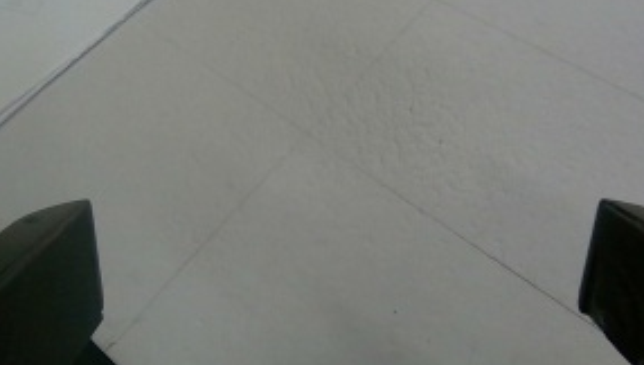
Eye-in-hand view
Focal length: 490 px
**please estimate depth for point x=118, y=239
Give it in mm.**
178 mm

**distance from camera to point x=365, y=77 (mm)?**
208 mm

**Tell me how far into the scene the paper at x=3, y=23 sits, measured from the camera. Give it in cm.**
22.7 cm

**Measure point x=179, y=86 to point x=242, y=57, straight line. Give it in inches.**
1.2 in

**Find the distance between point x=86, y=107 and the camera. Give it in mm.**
205 mm

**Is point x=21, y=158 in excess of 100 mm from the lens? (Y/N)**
Y

